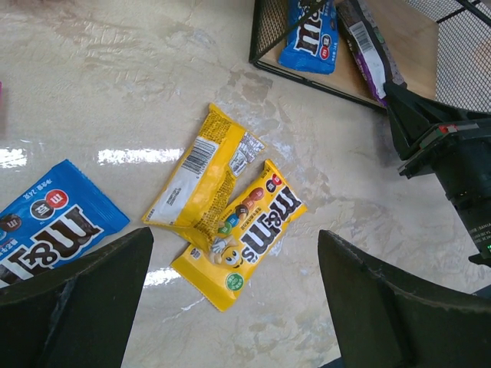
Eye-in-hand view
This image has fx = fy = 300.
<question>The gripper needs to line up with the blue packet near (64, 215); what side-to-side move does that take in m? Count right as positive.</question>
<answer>-0.121</answer>
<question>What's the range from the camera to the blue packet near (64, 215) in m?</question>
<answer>0.206</answer>
